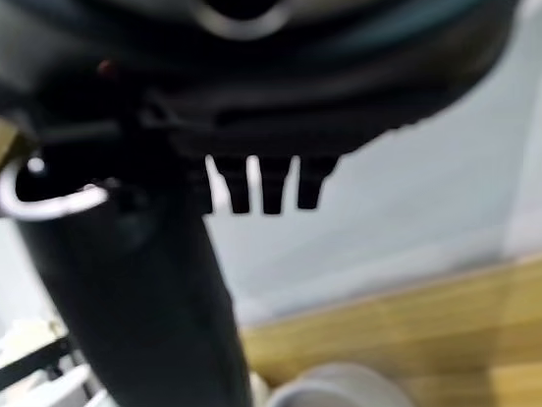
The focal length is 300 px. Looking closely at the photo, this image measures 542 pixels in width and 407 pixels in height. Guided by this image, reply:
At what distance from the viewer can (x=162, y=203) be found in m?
0.061

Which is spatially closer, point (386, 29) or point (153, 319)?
point (386, 29)

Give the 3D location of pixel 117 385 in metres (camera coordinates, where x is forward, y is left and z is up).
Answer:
(0.076, 0.041, -0.048)

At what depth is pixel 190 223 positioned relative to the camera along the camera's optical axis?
69mm

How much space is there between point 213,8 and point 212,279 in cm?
5.9

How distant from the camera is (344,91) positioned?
51mm

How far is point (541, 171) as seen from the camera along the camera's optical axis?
0.191 metres

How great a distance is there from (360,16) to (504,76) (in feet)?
0.687

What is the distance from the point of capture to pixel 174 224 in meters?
0.064

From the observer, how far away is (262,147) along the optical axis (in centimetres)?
6.6

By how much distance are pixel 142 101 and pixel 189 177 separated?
2.4cm

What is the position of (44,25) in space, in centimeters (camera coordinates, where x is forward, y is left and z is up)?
(4.1, 3.1, 2.4)

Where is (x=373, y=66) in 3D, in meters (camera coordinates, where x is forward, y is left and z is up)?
(0.047, -0.016, 0.021)

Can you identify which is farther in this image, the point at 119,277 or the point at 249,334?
the point at 249,334

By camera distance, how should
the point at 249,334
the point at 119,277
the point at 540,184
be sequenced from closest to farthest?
the point at 119,277
the point at 540,184
the point at 249,334

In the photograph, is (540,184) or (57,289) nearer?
(57,289)

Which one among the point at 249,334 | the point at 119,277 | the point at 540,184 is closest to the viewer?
the point at 119,277

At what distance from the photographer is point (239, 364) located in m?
0.093

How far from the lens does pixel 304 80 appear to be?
48mm

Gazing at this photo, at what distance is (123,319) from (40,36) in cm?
5.5

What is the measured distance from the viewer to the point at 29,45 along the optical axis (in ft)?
0.143

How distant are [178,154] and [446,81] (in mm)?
53

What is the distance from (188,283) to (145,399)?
0.045 m
